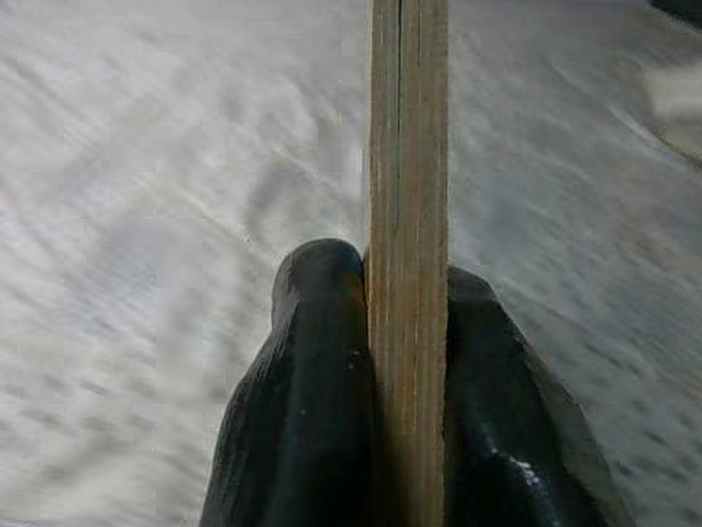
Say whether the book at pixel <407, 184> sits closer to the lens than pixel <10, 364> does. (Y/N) Y.
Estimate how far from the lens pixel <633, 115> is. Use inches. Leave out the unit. 24
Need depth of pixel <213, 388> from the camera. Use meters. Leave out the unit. 0.25
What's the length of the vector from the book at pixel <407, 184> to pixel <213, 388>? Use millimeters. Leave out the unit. 207
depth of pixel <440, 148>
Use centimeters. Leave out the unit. 7
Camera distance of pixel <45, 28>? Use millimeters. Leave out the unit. 804
